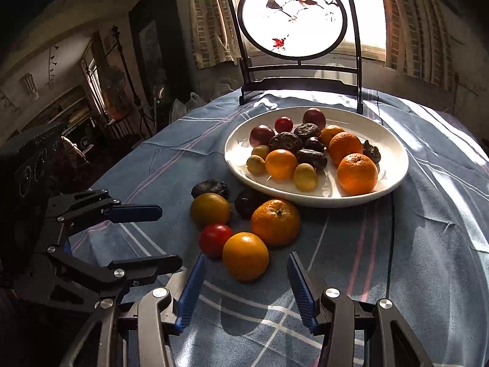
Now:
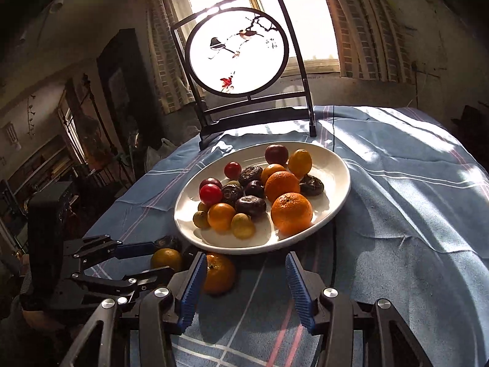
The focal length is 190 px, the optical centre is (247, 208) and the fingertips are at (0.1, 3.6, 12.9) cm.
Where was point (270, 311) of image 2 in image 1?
[337, 266]
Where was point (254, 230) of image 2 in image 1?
[317, 184]
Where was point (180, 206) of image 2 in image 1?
[229, 148]
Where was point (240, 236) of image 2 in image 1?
[303, 188]
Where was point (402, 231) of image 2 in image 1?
[447, 217]
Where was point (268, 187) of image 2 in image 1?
[336, 143]
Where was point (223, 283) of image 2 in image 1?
[288, 233]
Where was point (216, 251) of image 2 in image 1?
[282, 196]
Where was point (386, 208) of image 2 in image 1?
[435, 193]
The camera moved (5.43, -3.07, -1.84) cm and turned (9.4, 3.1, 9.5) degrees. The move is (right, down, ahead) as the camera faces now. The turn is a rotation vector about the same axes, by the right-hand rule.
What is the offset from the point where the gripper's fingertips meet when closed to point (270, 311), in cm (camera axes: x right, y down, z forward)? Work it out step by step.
In image 1: (337, 266)
Lens distortion: too large to triangulate
Depth ≈ 15.1 cm
Right of the camera ≈ 2.1 cm
Down from the camera ≈ 9.2 cm
Offset = (right, down, depth) − fingertips = (2.1, 9.2, 15.1) − (0.1, 3.6, 12.9) = (2.0, 5.6, 2.2) cm
Is that point where the fingertips would close? no
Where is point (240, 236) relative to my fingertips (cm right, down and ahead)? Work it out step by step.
In image 1: (303, 188)
Lens distortion: small
Corrected for the turn = (303, 188) rotated by (-9.4, -3.1, -9.5) degrees = (290, 211)
Shift in x = 290 − 240 = 50 px
Pixels from centre = 290 − 247 = 43 px
Depth = (focal length × move right − pixels from centre × move ahead) ÷ shift = (190 × 5.43 − 43 × (-1.84)) ÷ 50 = (1031.7 − (-79.12)) ÷ 50 = 1110.82 ÷ 50 = 22.2 cm
Right of the camera = (x − centre x) × depth ÷ focal length = (240 − 247) × 22.2 ÷ 190 = -0.8 cm
Down from the camera = (y − centre y) × depth ÷ focal length = (236 − 208) × 22.2 ÷ 190 = 3.3 cm
Offset = (right, down, depth) − fingertips = (-0.8, 3.3, 22.2) − (0.1, 3.6, 12.9) = (-0.9, -0.3, 9.3) cm
Is that point where the fingertips would close? no
